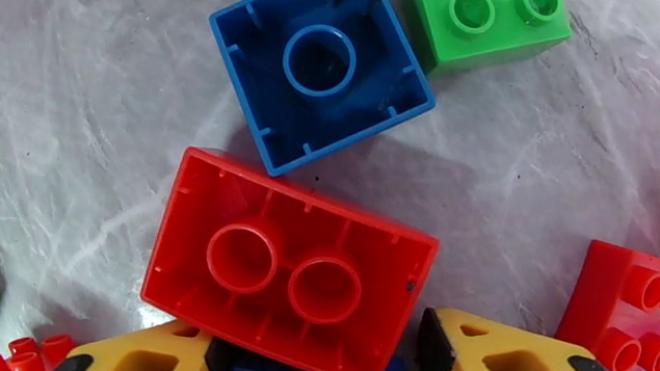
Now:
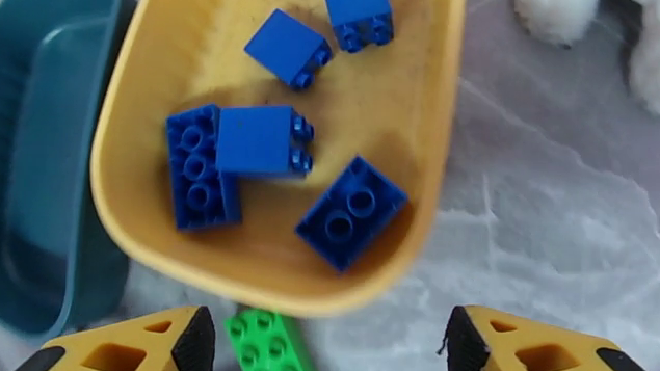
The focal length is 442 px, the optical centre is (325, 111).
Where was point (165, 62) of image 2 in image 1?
out of view
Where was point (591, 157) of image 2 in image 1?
out of view
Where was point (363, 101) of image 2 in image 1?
out of view
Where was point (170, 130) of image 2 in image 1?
out of view
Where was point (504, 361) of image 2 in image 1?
on the gripper
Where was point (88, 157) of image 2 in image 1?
out of view
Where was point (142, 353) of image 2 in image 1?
on the gripper
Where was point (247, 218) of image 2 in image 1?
out of view
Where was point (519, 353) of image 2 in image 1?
on the gripper
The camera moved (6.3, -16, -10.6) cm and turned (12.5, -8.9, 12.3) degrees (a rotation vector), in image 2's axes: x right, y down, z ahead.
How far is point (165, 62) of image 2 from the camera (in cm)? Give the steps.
Same point in image 1: out of view, so can't triangulate
Estimated depth ≈ 23.5 cm
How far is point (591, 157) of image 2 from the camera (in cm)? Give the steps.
Same point in image 1: out of view, so can't triangulate
Estimated depth ≈ 20.3 cm
